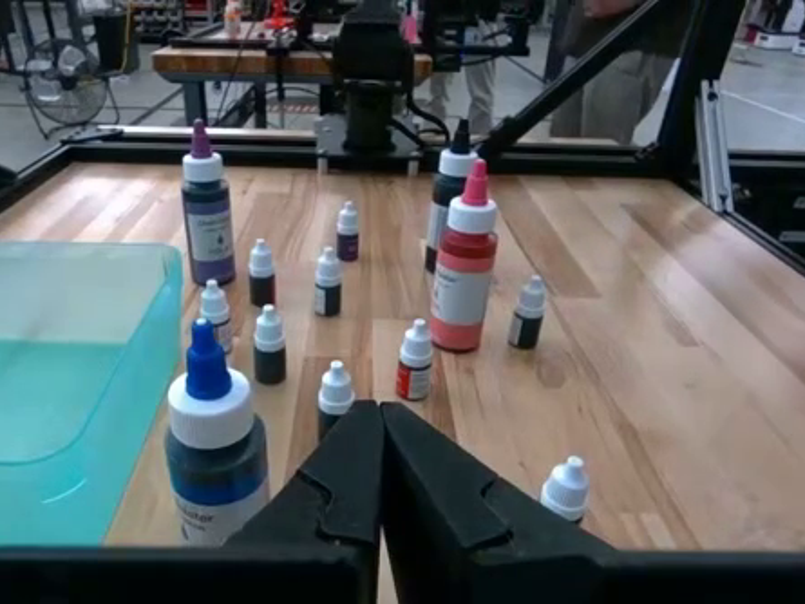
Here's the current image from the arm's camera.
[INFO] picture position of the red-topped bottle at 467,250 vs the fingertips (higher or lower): higher
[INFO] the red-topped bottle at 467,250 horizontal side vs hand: right
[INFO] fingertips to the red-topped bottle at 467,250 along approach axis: 246 millimeters
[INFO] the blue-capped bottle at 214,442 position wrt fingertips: 48 millimeters left, then 40 millimeters down, then 65 millimeters forward
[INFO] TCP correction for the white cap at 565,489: 83 millimeters right, then 84 millimeters down
